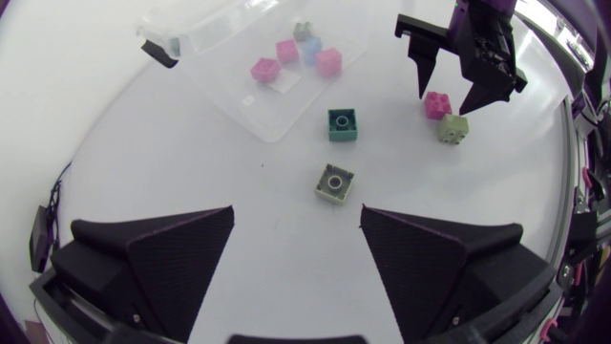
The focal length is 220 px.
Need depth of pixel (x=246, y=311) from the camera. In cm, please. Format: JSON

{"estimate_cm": 17.9}

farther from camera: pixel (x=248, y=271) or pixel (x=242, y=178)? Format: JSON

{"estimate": "pixel (x=242, y=178)"}

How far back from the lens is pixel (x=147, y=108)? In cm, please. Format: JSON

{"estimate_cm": 35.5}

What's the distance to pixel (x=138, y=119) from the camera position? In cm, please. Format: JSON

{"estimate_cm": 34.5}

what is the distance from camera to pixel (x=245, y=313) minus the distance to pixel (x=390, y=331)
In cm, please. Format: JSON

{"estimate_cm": 3.2}

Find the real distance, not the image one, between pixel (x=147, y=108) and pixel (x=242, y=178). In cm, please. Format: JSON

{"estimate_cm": 28.6}

